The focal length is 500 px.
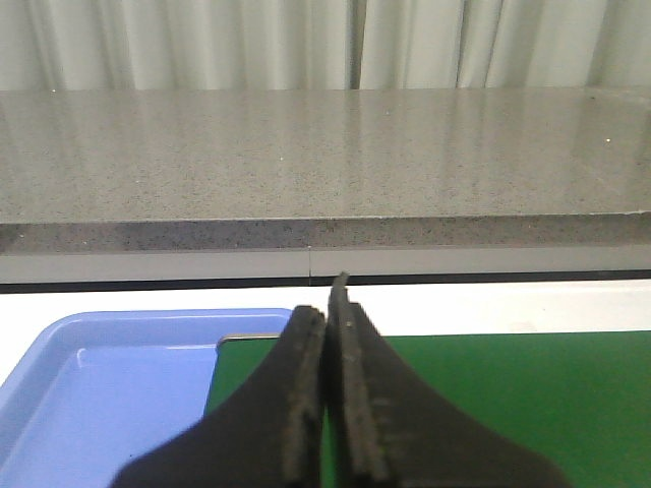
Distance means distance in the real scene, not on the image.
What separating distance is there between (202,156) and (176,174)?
75mm

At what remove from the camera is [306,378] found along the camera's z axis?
8.0 cm

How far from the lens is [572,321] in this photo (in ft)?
1.787

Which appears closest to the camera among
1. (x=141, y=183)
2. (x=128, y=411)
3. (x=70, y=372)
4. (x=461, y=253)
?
(x=128, y=411)

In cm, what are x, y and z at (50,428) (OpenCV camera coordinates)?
(-23.3, 17.5, 42.5)

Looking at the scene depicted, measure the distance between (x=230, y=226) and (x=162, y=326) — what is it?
13.0 centimetres

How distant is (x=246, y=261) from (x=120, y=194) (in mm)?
182

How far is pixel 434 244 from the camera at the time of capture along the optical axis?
0.584 metres

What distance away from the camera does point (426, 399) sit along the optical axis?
0.238 feet

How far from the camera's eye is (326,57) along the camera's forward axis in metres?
1.079

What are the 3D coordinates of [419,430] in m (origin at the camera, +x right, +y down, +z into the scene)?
(0.012, 0.027, 0.065)

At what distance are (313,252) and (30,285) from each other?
13.47 inches

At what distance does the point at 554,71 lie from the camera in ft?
3.713

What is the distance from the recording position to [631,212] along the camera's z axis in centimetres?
56.1

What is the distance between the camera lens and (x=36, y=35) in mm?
1066

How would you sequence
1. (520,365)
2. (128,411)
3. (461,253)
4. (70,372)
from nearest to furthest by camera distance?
(520,365) < (128,411) < (70,372) < (461,253)

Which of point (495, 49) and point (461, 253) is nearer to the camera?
point (461, 253)

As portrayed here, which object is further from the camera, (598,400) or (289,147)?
(289,147)

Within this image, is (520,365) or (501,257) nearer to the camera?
(520,365)

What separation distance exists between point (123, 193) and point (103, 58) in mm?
606

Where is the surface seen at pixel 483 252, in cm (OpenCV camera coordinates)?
(18.7, 3.7, 59.4)

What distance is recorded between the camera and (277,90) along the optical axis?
3.620 feet

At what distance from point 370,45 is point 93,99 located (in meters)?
0.594
